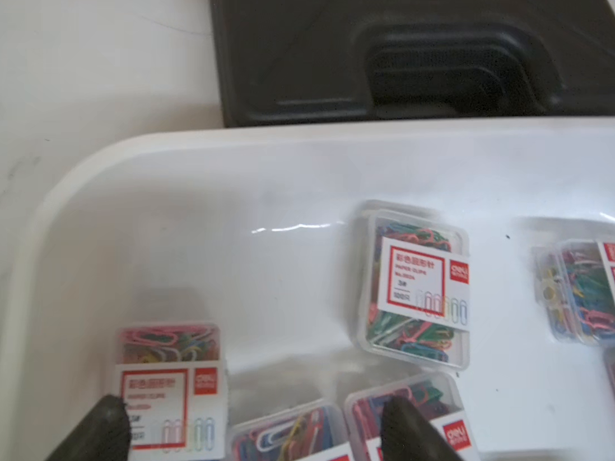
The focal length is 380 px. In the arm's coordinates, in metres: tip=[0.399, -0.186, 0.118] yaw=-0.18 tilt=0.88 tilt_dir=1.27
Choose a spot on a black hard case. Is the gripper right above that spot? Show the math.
Black hard case: at (390, 15)
Going straight down, the gripper lands at: (231, 397)
Gap right in the picture ~ 0.072 m
Gap up in the picture ~ 0.167 m
Picture right, in the arm's axes = (cos(yaw), sin(yaw)) = (cos(-0.18), sin(-0.18)) = (0.984, -0.179)
Picture up, in the arm's axes = (-sin(yaw), cos(yaw)) = (0.179, 0.984)
Move = gap right * picture right + gap up * picture up = 0.072 * (0.984, -0.179) + 0.167 * (0.179, 0.984) = (0.101, 0.151) m
Goal = tip + move = (0.399, -0.186) + (0.101, 0.151) = (0.500, -0.035) m
Distance to move = sqrt(0.101**2 + 0.151**2) = 0.182 m
Lined up (within 0.02 m)? 0.182 >= 0.02, so no
